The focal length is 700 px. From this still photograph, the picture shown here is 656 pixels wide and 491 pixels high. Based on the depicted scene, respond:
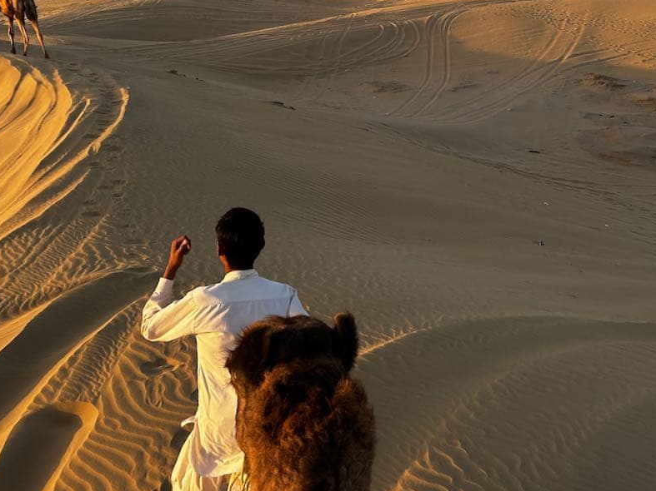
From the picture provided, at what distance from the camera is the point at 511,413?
4296 millimetres

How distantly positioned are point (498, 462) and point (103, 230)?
15.2 feet

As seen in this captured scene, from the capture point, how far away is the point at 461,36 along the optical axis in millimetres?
24776

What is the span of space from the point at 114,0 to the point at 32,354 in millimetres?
28008

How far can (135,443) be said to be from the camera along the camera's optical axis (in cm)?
397

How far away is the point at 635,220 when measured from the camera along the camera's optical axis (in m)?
11.0

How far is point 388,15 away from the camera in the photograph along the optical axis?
27014 mm

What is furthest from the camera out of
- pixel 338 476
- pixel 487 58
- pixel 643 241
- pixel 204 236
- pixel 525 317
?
pixel 487 58

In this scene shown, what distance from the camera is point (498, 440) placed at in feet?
13.2

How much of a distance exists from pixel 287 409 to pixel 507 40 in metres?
24.6

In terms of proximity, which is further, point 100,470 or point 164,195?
point 164,195

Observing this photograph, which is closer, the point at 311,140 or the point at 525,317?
the point at 525,317

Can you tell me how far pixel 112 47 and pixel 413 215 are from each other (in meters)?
15.0

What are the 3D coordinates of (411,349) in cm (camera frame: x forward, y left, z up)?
(502, -60, -74)

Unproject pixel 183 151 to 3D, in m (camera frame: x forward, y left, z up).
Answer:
(9.47, 1.95, 1.29)

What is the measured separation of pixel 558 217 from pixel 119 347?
24.3 feet

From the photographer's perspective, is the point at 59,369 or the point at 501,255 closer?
the point at 59,369

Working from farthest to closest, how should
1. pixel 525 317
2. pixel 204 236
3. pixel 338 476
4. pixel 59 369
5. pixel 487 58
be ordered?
pixel 487 58
pixel 204 236
pixel 525 317
pixel 59 369
pixel 338 476

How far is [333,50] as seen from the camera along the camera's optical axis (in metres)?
23.4

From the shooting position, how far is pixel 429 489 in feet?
11.8

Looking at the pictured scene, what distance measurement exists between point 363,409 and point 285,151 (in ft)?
30.3

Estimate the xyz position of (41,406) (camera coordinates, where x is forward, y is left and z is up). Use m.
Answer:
(4.41, 1.75, -0.98)

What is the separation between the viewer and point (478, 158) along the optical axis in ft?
45.8
